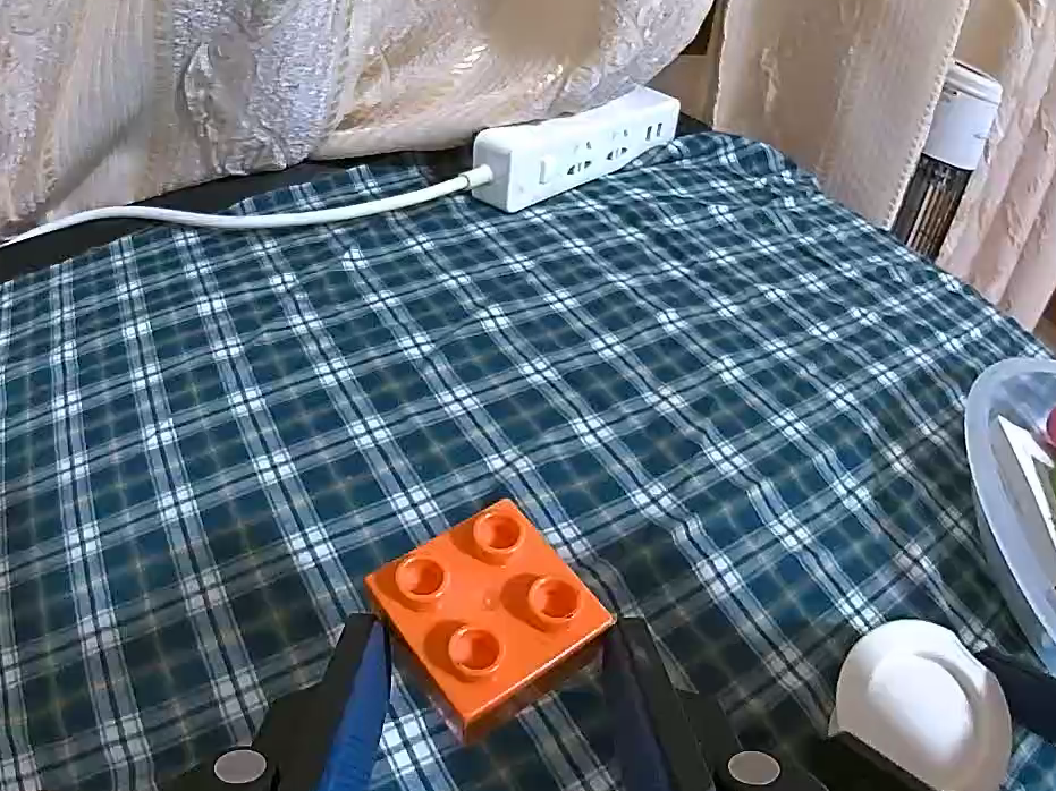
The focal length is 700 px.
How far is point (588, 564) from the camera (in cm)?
22.3
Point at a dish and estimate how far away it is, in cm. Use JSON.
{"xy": [923, 706], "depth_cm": 16.5}
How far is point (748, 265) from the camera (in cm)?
36.8
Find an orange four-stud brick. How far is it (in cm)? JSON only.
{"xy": [492, 618], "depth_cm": 11.3}
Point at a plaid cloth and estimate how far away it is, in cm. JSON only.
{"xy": [94, 479], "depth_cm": 23.4}
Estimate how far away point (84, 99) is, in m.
0.29
